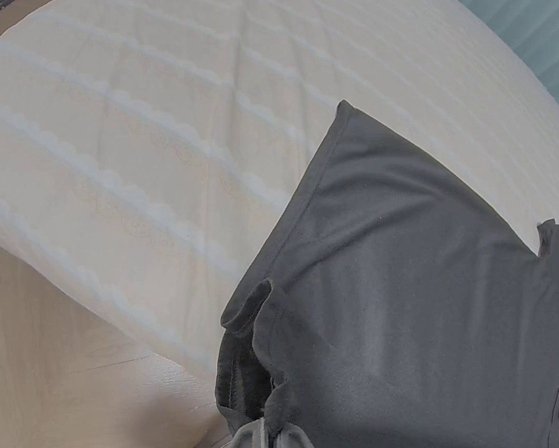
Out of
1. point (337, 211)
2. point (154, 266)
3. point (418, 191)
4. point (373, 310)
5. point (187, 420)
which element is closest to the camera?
point (154, 266)

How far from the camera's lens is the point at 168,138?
240 millimetres

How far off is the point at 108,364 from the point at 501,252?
0.77m

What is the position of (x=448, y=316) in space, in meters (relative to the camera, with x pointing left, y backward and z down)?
(-0.182, -0.249, 0.089)

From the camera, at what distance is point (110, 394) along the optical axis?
0.46 metres

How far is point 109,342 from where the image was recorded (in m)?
0.51

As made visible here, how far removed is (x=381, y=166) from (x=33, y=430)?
0.86 m

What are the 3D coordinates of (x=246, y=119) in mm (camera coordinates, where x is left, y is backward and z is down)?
(32, -273, -106)

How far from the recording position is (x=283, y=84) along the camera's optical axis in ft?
1.01

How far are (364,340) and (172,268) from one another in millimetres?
170

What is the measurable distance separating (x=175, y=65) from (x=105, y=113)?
9.6 cm

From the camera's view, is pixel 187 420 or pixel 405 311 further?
pixel 187 420

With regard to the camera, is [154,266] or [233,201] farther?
[233,201]

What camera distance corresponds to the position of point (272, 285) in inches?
7.69

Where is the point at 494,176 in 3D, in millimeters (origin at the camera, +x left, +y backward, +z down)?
(-343, -378, -92)

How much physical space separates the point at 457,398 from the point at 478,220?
222 mm

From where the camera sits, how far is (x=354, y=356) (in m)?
0.20

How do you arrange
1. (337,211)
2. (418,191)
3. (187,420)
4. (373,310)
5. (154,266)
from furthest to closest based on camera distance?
(187,420) → (418,191) → (337,211) → (373,310) → (154,266)

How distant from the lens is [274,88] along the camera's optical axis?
11.83 inches

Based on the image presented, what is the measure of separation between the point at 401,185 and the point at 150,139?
25.7 centimetres

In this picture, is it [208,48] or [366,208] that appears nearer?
[366,208]

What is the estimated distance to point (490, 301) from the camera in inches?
10.96

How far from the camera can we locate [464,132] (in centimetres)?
39.1
